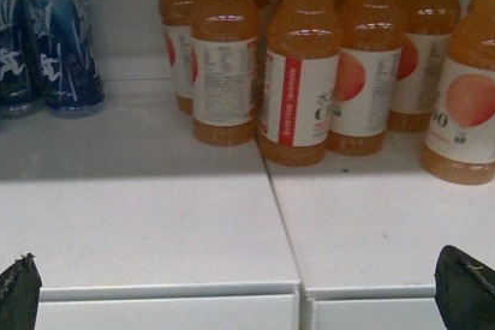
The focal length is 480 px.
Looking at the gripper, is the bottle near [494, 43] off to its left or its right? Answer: right
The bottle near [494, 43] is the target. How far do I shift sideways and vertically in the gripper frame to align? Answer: 8.9 inches right and 1.3 inches down
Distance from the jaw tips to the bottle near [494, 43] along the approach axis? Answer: approx. 11.3 inches
